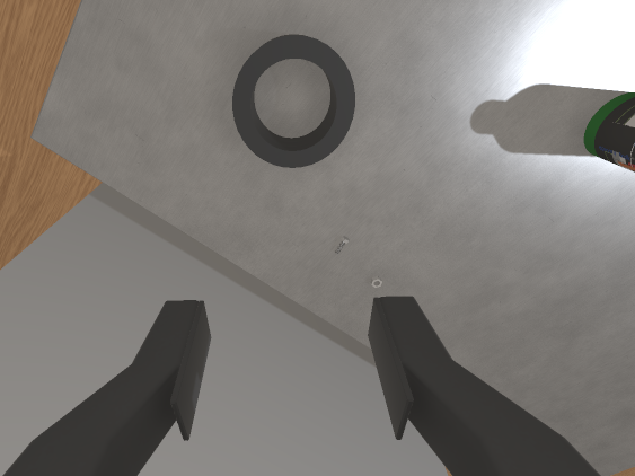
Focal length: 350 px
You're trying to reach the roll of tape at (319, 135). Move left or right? right
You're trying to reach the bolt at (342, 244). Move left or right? right
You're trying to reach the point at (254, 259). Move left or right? left
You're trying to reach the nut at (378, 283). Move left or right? right
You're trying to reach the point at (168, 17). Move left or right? left
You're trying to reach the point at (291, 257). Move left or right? right
